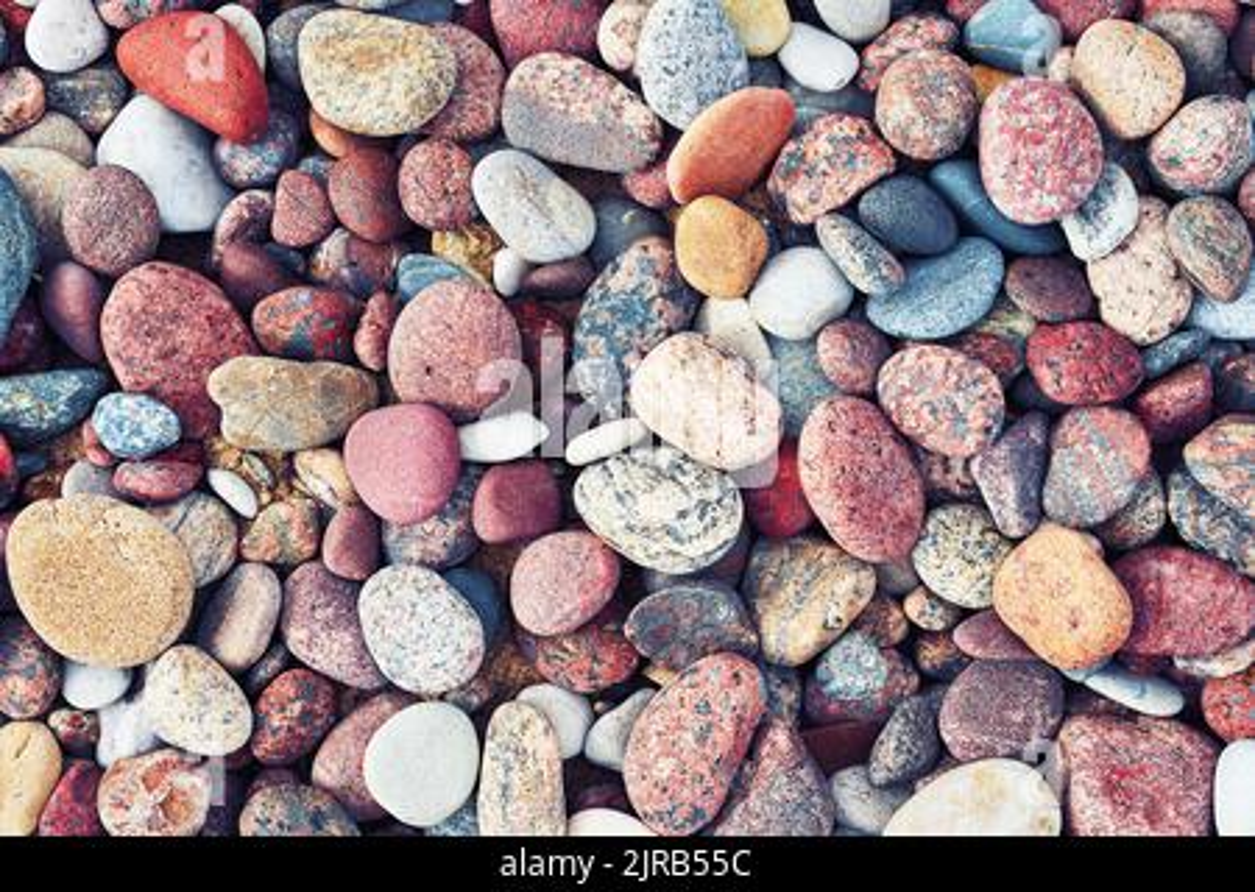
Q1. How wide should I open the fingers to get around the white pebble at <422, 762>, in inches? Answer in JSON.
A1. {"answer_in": 1.2}

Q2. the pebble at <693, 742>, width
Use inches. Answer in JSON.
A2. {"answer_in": 1.1}

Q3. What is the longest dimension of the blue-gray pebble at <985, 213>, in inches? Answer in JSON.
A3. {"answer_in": 1.6}

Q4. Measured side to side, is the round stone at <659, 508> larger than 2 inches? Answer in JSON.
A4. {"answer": false}

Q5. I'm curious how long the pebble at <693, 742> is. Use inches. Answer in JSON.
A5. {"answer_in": 2.0}

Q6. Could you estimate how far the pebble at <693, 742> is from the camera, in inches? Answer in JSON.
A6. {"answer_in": 21.1}

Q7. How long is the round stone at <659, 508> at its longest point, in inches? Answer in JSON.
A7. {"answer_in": 1.8}

